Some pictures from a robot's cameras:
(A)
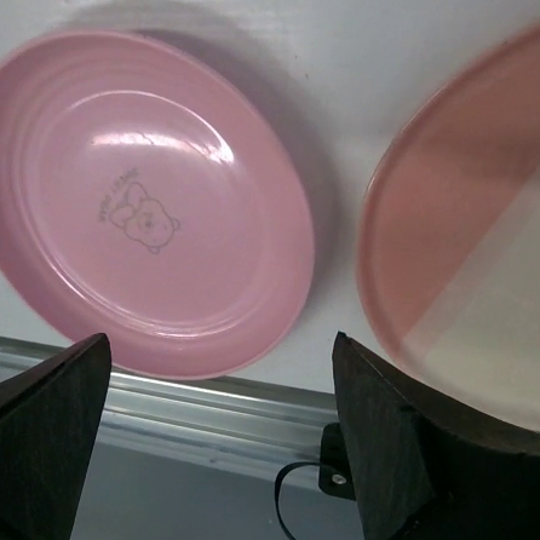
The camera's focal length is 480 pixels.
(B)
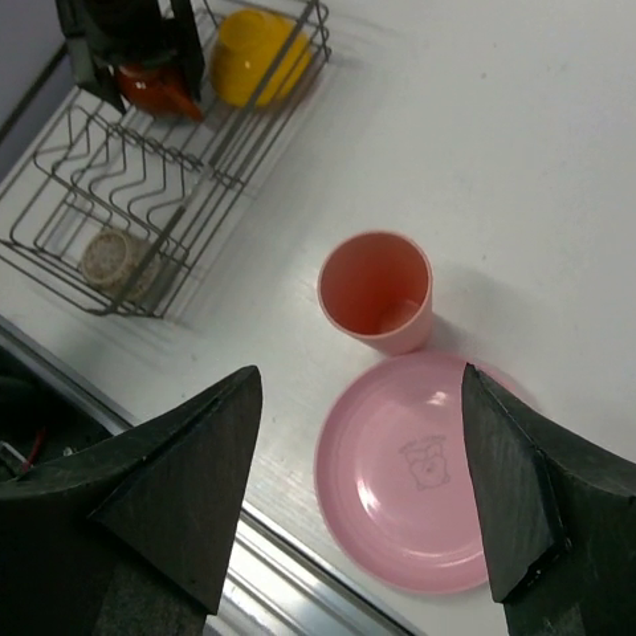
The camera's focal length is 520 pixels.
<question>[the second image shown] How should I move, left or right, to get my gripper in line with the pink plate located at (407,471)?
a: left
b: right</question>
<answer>b: right</answer>
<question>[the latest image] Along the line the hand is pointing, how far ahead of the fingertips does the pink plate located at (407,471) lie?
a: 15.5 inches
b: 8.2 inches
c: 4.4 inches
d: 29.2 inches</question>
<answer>c: 4.4 inches</answer>
